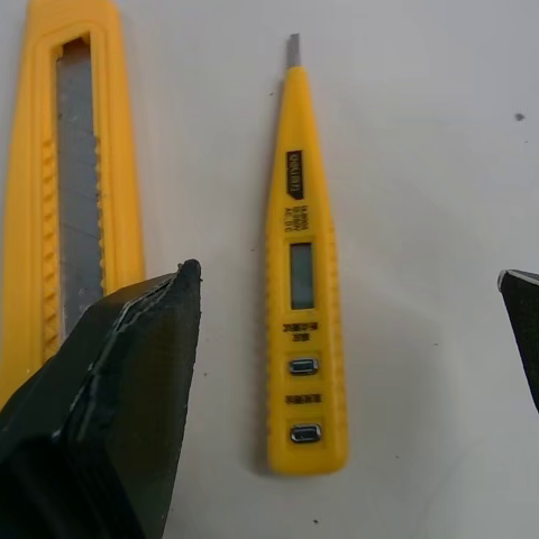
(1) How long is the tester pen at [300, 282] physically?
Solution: 11.2 cm.
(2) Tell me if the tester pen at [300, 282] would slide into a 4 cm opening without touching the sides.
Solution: Yep.
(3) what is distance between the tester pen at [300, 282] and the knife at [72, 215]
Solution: 6.5 cm.
